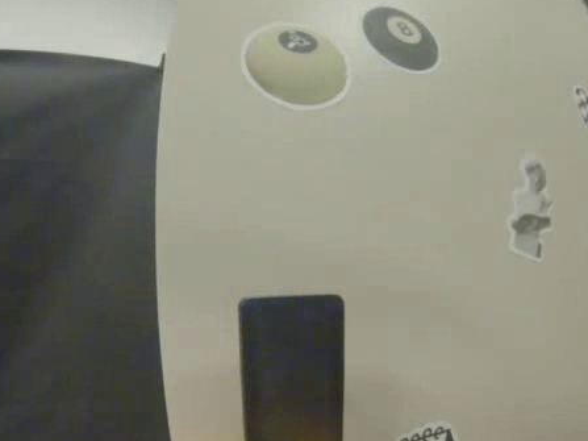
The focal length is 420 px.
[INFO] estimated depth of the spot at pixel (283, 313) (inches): 5
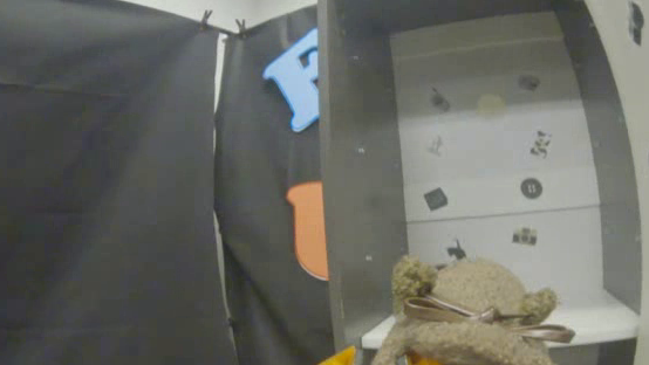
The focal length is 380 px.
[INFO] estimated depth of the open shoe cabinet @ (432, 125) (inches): 27
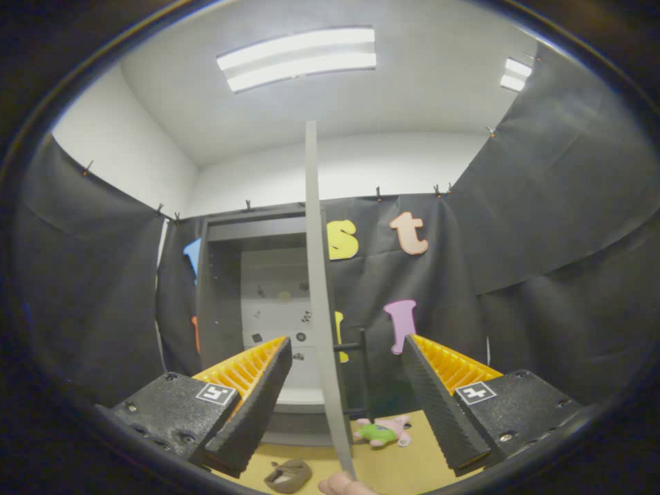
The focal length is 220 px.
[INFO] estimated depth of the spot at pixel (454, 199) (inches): 43
